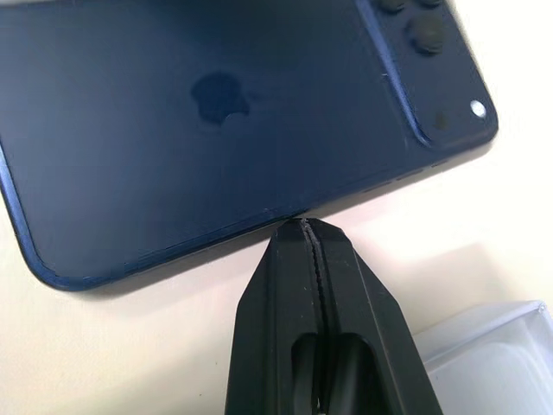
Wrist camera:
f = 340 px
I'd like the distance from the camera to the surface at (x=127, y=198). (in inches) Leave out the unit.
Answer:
3.5
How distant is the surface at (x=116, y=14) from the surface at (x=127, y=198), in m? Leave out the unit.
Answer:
0.055
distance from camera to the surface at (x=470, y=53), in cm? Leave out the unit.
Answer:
12.9
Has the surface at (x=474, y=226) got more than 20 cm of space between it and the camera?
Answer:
Nope.
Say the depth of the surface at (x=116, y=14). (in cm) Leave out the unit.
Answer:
9.7
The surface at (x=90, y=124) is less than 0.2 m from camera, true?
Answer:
Yep.
